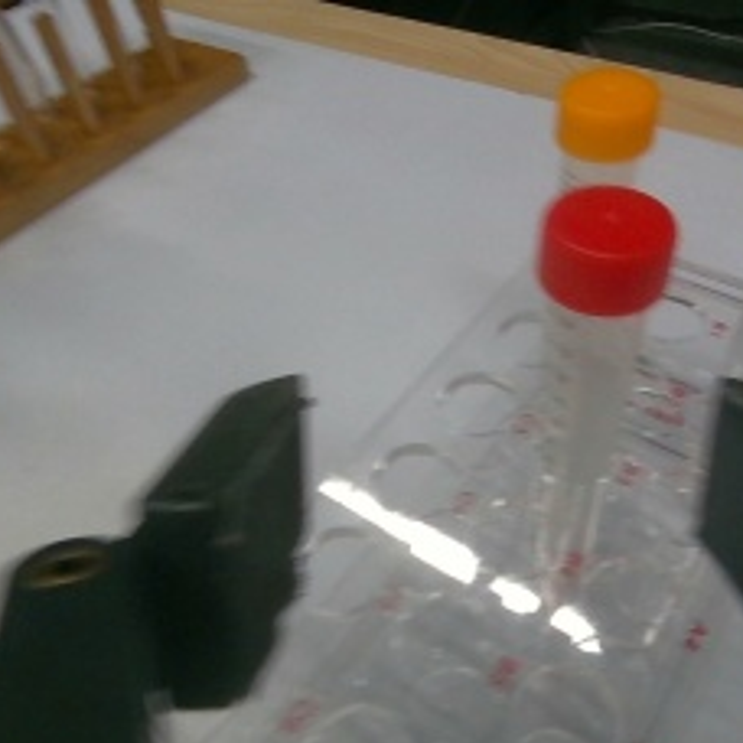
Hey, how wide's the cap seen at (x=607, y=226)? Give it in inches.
0.7
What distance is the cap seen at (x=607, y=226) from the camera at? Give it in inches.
4.1
